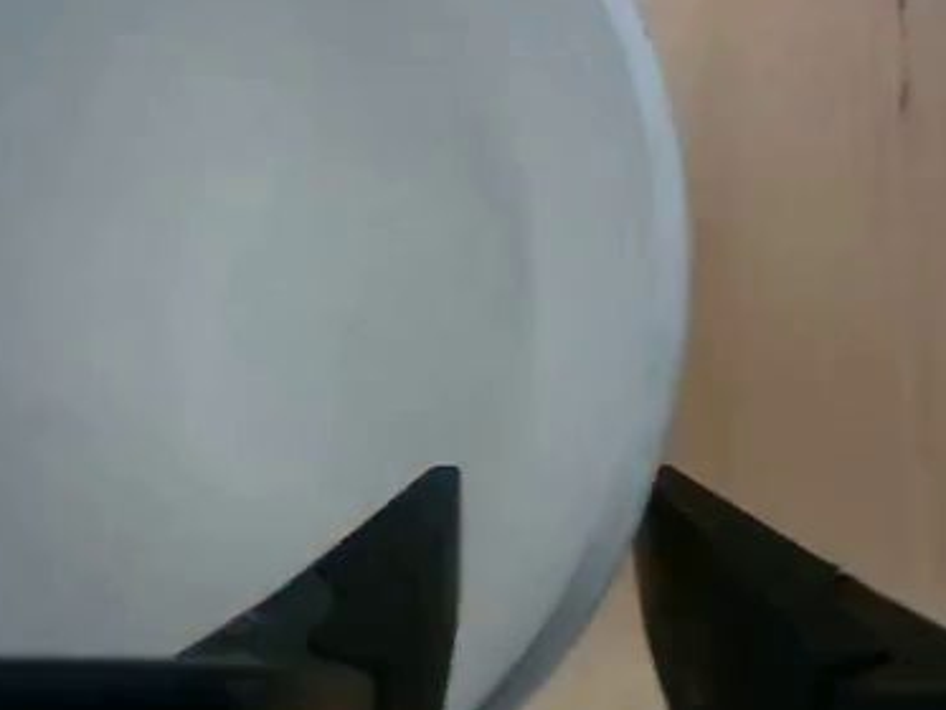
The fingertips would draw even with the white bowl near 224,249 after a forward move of 65 millimeters.
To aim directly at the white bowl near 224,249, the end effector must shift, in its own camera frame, up.
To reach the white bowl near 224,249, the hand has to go left.
